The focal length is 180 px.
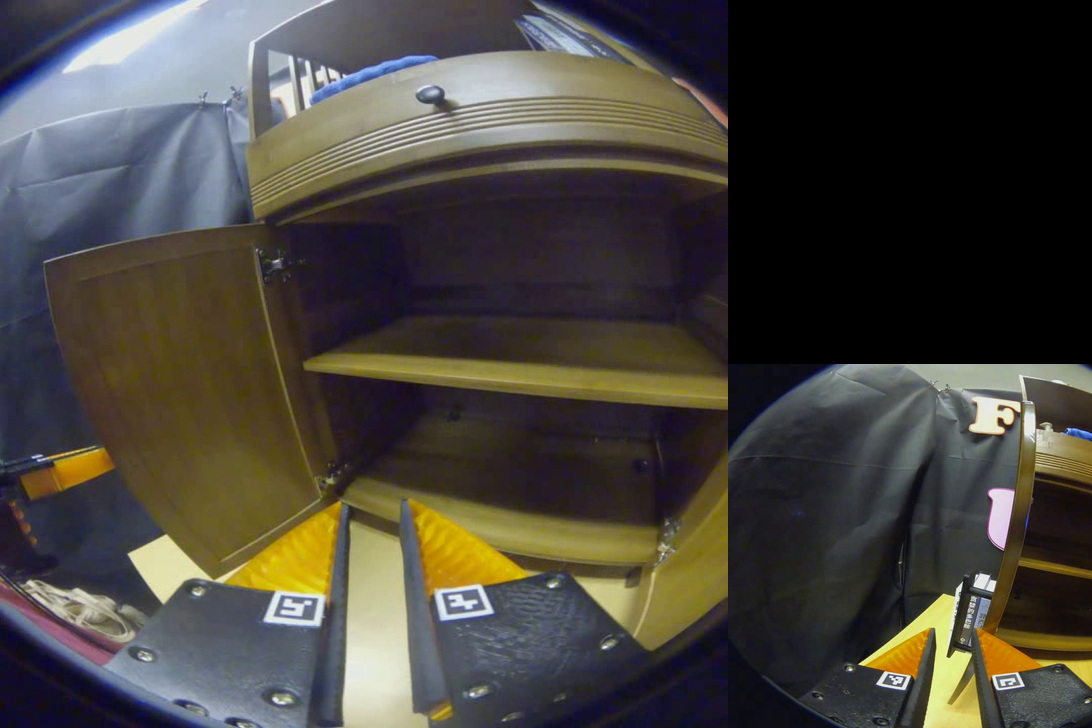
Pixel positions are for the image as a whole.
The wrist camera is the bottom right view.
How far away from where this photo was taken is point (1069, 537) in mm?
455

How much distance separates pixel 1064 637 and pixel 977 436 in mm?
956

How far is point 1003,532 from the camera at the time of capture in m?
0.650

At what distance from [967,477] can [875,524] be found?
0.440 m

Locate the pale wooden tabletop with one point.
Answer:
[940, 689]

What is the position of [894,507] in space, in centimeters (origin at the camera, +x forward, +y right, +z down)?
(57.1, -5.6, -14.2)

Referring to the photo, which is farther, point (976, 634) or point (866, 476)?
point (866, 476)

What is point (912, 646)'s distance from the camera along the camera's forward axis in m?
0.103

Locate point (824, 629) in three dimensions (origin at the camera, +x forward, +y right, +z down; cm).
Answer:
(46.1, -30.0, 29.3)

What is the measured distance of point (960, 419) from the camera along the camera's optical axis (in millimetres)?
611

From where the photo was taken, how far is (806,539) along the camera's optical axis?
395 mm

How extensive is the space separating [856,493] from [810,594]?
0.341 metres

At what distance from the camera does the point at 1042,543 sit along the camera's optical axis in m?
0.526

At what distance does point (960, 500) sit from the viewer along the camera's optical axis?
27.22 inches

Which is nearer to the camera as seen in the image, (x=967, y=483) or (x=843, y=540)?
(x=843, y=540)

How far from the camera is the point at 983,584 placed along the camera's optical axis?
45.1 centimetres

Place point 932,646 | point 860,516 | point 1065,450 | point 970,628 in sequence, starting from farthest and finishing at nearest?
point 860,516 > point 970,628 > point 1065,450 > point 932,646

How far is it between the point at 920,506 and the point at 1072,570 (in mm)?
579

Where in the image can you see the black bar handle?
[961,618]
